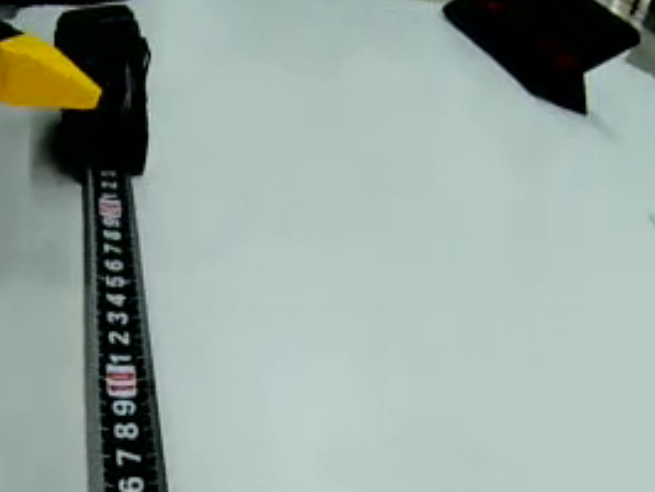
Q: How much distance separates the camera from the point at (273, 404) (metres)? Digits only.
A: 0.183
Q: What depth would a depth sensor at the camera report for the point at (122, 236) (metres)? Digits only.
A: 0.221
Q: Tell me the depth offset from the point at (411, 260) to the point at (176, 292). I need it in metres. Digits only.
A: -0.043
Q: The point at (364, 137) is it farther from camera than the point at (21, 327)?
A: yes
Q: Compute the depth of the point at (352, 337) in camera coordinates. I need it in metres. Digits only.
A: 0.213
